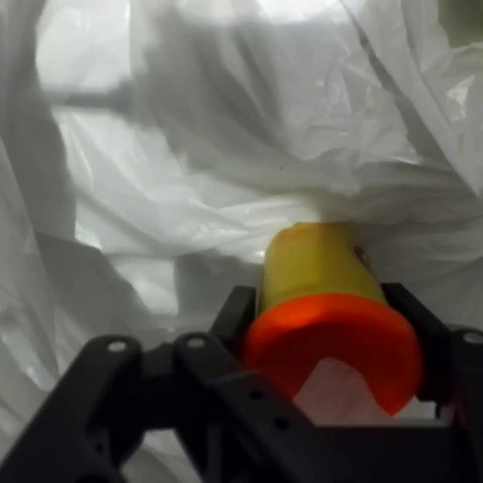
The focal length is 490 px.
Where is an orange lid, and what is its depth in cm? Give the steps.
Location: (339, 326)
Edge pixels: (246, 334), (421, 362)
Apparent size = √((421 - 246)² + (362 - 334)²) = 177 px
Actual size ≈ 4.7 cm
Depth = focal length · actual size / apparent size = 490 · 4.7 / 177 = 13.0 cm
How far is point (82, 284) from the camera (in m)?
0.204
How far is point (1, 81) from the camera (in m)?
0.163
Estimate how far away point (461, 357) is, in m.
0.114
